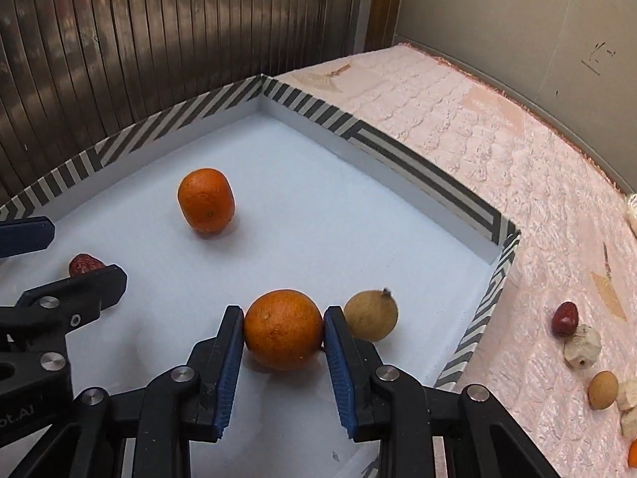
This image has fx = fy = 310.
which way should the orange at column 206, row 199 move sideways to be horizontally centered in the image? one word please.
right
Is the orange at column 206, row 199 narrow enough to fit in the gripper, which opens to 10 mm?
no
Moving the tray at column 340, row 212 horizontally to reach the orange at column 206, row 199: right or left?
left
